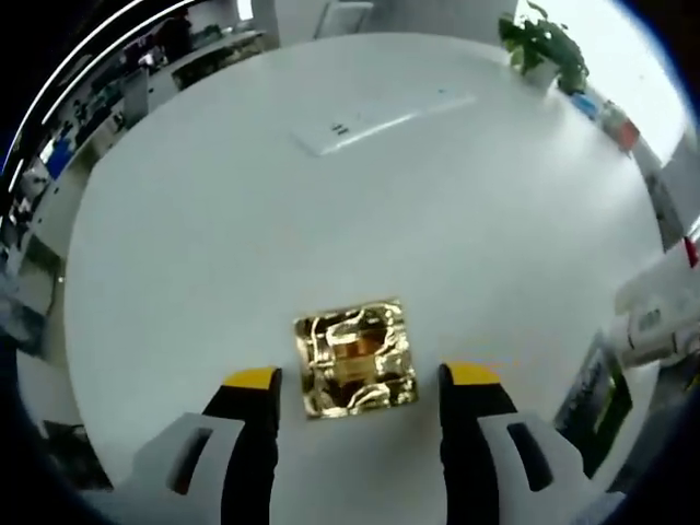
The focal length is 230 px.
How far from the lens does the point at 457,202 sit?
6.77 inches

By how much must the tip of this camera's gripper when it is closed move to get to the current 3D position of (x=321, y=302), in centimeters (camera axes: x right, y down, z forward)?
(-1.8, -2.5, 1.5)

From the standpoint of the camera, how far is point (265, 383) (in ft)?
0.282

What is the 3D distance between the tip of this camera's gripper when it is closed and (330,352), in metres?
0.012

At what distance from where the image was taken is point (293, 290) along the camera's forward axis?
0.469ft

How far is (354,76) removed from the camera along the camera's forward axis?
0.292 m

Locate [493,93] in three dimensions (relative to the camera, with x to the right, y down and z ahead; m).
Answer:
(0.267, -0.323, 0.300)

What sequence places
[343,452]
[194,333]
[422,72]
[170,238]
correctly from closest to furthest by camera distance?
1. [343,452]
2. [194,333]
3. [170,238]
4. [422,72]

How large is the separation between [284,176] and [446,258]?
0.147 m

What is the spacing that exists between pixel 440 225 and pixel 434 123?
151mm

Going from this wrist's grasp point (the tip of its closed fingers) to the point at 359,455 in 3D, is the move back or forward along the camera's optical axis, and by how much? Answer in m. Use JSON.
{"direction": "back", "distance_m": 0.025}

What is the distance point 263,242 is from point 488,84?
20.73 inches

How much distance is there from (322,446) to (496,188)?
243mm

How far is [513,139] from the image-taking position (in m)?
0.224

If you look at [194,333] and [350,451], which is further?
[194,333]

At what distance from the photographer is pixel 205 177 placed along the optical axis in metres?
0.193

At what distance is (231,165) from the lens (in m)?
0.198

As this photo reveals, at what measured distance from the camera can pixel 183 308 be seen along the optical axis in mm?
136

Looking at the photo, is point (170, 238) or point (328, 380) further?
point (170, 238)

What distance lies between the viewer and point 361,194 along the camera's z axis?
0.175 meters

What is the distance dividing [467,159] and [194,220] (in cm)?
26.6

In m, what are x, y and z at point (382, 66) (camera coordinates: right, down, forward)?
(0.051, -0.368, 0.323)

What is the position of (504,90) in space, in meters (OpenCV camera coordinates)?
(0.326, -0.373, 0.323)

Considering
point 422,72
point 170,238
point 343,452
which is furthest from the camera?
point 422,72

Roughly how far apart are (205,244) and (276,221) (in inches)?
2.51

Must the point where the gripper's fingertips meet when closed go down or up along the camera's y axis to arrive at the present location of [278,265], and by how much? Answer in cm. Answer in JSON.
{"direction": "up", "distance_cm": 4.8}

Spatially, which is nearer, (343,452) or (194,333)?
(343,452)
